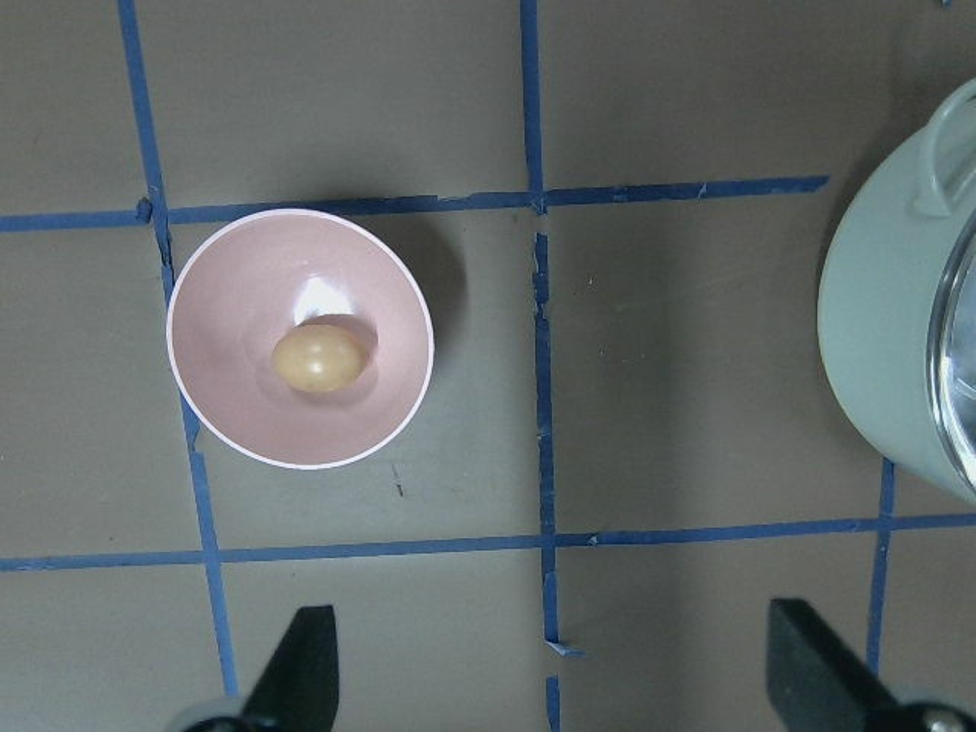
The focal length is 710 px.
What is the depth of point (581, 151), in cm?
43.8
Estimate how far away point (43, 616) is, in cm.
51.2
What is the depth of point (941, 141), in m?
0.350
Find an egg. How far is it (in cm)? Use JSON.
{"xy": [317, 359], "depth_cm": 42.8}
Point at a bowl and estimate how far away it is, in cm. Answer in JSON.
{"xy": [231, 305], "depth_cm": 43.3}
